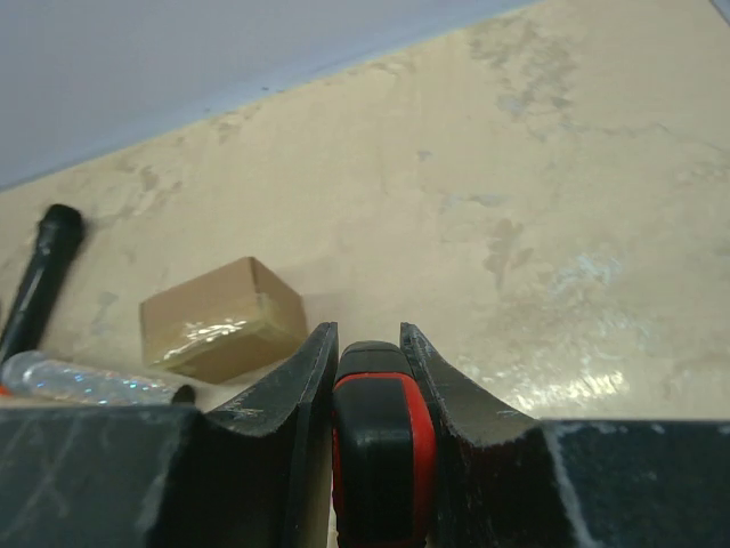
The width across the box @ (224, 324) works out to 0.15 m.
Checking the red-and-black utility knife @ (383, 438) against the box @ (224, 324), the one with less depth is the red-and-black utility knife.
